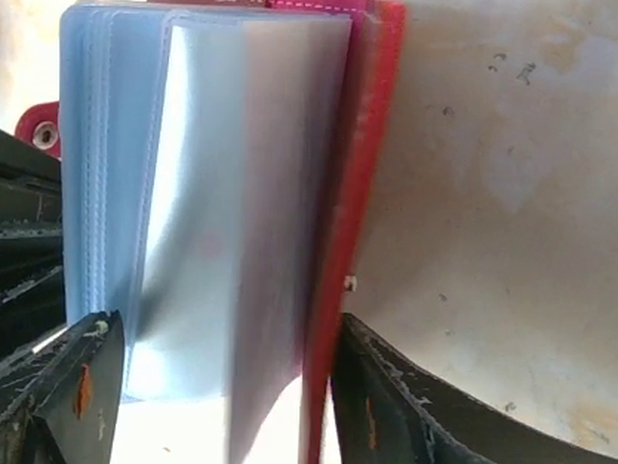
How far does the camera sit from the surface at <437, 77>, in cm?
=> 14.7 centimetres
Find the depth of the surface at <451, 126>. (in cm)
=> 14.7 centimetres
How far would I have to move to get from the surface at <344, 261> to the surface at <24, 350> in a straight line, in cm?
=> 8.7 centimetres
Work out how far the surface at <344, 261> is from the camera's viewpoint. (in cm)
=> 16.1 centimetres
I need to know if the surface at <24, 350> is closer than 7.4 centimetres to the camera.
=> no
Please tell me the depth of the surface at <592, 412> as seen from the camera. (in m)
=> 0.137 metres
